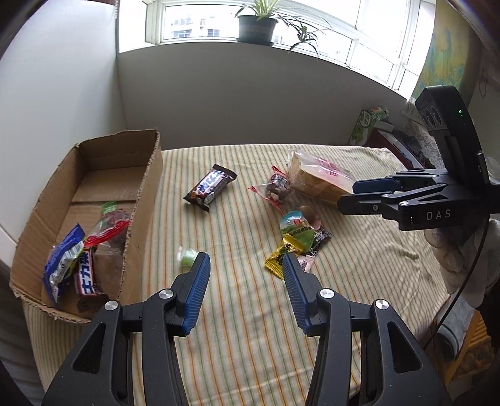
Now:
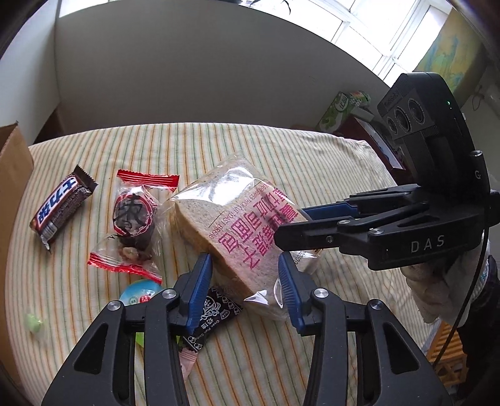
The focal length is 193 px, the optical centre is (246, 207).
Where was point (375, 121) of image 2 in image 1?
[395, 130]
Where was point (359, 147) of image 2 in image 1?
[382, 153]
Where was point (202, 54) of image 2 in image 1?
[251, 91]
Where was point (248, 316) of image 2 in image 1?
[335, 239]
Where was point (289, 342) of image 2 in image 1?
[359, 255]
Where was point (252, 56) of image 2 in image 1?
[290, 89]
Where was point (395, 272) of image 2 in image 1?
[417, 229]
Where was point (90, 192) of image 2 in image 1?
[232, 179]
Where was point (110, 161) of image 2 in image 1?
[235, 164]
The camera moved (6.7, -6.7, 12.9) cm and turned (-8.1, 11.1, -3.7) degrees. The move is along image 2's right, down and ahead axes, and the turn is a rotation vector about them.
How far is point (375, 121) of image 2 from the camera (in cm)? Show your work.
In image 1: (395, 130)
Lens distortion: too large to triangulate
Estimated depth ≈ 81.5 cm
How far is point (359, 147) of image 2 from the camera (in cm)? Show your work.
In image 1: (382, 153)
Lens distortion: too large to triangulate
Estimated depth ≈ 34.0 cm
